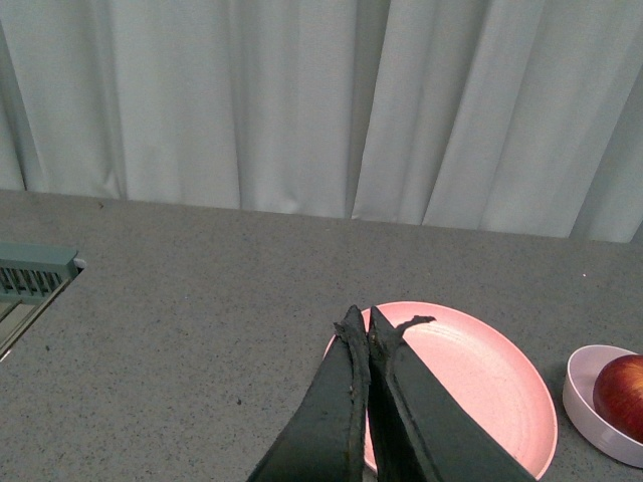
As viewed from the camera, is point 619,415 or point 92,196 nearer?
point 619,415

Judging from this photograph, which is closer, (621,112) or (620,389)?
(620,389)

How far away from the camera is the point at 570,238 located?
0.714 meters

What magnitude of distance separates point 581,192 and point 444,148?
24.7 cm

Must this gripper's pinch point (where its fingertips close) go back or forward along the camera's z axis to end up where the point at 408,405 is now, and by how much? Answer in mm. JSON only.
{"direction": "back", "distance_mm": 34}

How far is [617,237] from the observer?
2.327ft

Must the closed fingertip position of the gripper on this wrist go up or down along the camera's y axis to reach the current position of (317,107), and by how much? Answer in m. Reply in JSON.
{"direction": "up", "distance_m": 0.231}

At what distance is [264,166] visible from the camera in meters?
0.679

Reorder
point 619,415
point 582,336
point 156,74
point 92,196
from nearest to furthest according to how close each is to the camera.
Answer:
point 619,415, point 582,336, point 156,74, point 92,196

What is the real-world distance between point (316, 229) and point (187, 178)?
0.794ft

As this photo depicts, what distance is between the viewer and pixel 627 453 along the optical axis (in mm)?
356

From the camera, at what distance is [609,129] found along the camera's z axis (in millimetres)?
603

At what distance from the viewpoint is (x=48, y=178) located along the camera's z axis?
700 mm

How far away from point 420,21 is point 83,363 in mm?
587

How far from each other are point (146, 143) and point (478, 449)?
2.309 feet

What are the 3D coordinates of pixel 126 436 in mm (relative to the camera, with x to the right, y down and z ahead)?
(-176, 171, 360)

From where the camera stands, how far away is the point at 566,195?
0.667 metres

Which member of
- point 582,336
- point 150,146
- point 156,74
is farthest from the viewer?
point 150,146

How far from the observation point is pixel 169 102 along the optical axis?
2.029ft

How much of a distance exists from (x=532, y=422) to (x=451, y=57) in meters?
0.477

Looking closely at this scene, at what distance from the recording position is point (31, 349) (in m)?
0.435

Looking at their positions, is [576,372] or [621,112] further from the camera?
[621,112]

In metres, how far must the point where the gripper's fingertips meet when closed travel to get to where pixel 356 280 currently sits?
0.470

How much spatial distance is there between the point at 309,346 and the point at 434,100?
40.7 cm

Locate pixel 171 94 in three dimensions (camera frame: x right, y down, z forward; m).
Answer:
(-0.229, -0.233, 0.610)

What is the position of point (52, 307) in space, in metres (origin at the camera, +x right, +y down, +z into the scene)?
(-0.331, 0.075, 0.491)

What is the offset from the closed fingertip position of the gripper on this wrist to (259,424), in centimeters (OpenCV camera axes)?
(-6.8, 14.9, 27.5)
